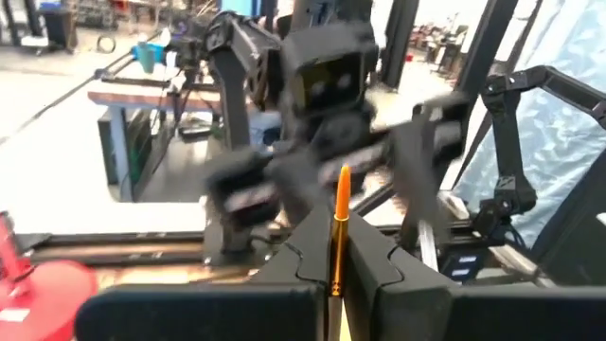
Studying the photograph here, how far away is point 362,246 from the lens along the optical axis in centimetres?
7.5

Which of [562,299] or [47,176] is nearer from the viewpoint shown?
[562,299]

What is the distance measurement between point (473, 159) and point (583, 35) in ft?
3.295

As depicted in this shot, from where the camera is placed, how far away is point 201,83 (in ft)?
4.974

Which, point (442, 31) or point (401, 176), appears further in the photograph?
point (442, 31)

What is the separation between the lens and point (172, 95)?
4.547 feet

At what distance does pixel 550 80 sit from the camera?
1.842 ft

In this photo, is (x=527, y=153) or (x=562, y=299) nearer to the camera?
(x=562, y=299)

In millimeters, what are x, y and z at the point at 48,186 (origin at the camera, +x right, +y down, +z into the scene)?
(-1648, 84, 1948)

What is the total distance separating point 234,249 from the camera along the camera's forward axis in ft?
1.889

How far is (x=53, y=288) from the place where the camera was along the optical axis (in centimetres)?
44.2

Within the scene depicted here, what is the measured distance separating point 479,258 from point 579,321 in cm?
82.5

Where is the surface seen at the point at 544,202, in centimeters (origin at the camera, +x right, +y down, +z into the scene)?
(153.7, 18.6, 194.3)

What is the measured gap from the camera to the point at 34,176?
2001 millimetres

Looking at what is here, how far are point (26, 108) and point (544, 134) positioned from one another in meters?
4.248

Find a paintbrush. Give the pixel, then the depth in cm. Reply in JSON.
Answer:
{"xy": [336, 227], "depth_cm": 8.9}

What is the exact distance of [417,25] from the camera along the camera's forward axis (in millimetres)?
4858

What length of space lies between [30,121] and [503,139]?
345.9 centimetres
